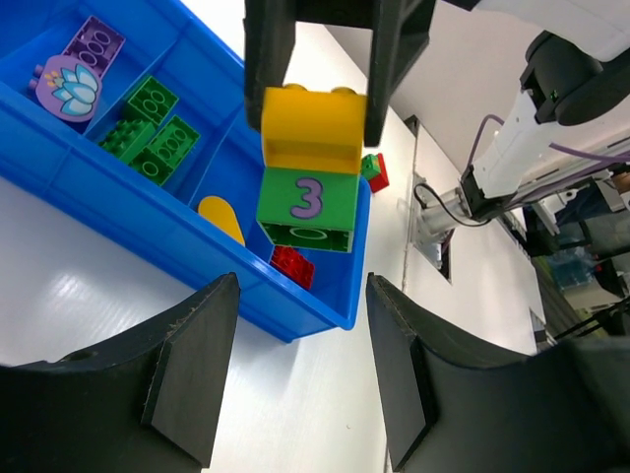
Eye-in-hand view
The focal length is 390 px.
If the camera rolled a half turn around its lens axis, which side of the image would the green lego located at (125, 140) be on, right or left? Right
Which way would a fan aimed from the yellow block located at (311, 130) at the green lego located at (125, 140) push the air, right or left as seen by the camera? Left
Were the photo printed and hung upside down on a wall, which of the yellow block located at (311, 130) or the green brick located at (327, 231) would be seen nearer the floor? The yellow block
The blue tray located at (55, 162) would end up on which side, left or right, if the picture were turned through 360°? Left
